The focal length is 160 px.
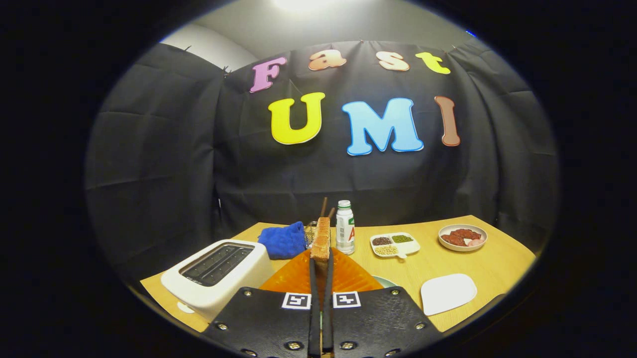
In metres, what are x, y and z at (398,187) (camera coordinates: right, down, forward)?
(0.322, 0.008, 0.641)

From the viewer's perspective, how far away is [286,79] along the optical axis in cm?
69.2

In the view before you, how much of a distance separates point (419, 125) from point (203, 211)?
1.232 m

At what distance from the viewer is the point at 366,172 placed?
66.5cm

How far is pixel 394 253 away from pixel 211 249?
0.481 metres

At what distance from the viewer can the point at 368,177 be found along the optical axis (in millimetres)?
664

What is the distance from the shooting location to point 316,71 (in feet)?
2.155

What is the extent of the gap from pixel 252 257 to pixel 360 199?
0.536 meters

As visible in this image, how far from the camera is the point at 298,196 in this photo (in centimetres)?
74.2

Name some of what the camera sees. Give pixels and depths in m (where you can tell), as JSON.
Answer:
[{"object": "white tray", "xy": [447, 292]}, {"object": "small wire basket", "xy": [311, 232]}, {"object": "blue cloth", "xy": [283, 239], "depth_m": 0.486}, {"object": "white toaster", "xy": [215, 271], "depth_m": 0.178}, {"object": "wooden table", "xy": [492, 261]}, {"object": "green cap", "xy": [344, 204], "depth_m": 0.457}]

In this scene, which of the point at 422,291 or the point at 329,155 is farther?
the point at 329,155

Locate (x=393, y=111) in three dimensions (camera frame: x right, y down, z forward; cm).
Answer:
(31.3, -37.5, 59.6)

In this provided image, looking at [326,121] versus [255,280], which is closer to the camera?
[255,280]

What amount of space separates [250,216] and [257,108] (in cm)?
67.2

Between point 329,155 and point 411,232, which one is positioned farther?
point 329,155

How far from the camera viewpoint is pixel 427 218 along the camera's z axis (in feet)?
2.083

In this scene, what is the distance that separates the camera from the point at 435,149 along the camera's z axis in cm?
58.3

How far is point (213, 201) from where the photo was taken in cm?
83.3
